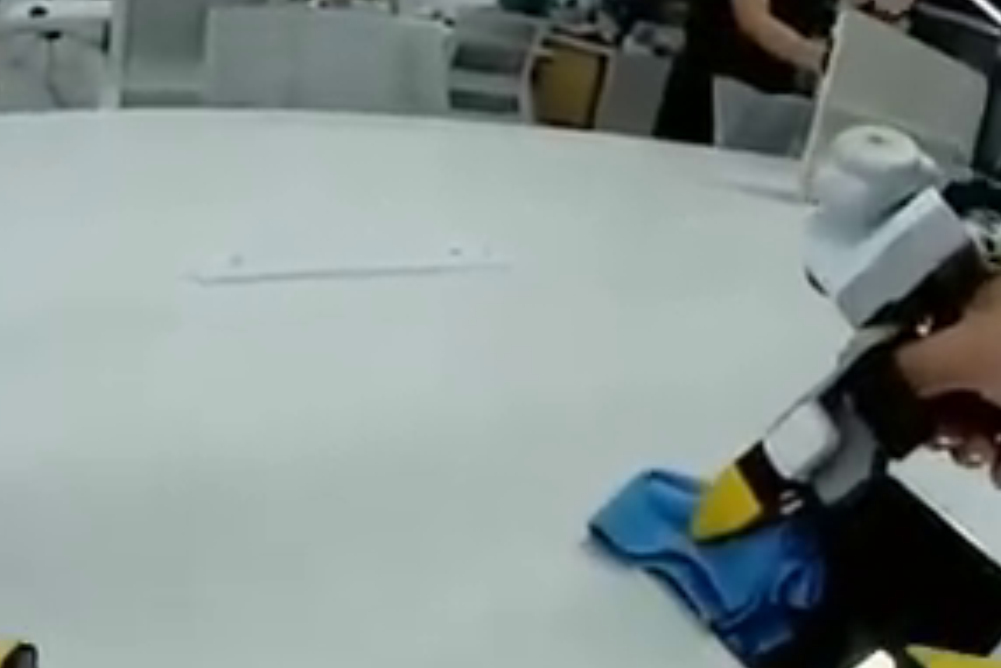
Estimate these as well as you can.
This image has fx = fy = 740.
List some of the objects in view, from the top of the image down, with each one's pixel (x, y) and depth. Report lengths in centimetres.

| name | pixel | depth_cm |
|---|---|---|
| gray office chair | [491, 54] | 332.4 |
| gray office chair | [376, 61] | 122.1 |
| gray office chair | [880, 75] | 115.7 |
| gray office chair | [750, 120] | 165.2 |
| blue cloth | [750, 592] | 29.7 |

